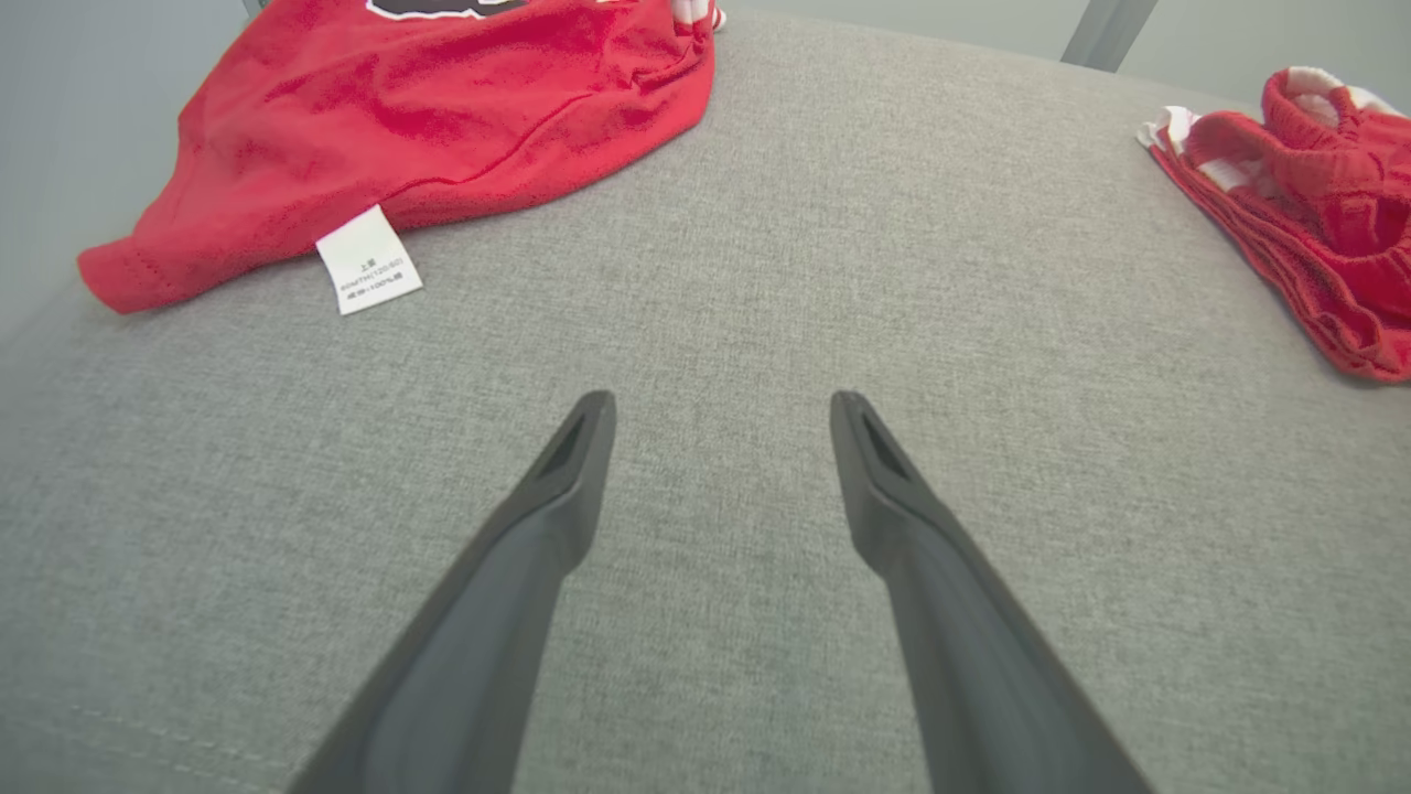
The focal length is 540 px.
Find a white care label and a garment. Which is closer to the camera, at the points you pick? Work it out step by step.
White care label: at (369, 266), depth ≈ 17.8 cm
Garment: at (438, 108), depth ≈ 19.8 cm
Depths: 17.8 < 19.8
Closer: white care label
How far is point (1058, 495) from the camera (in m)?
0.152
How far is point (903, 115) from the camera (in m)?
0.268
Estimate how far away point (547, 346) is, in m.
0.169
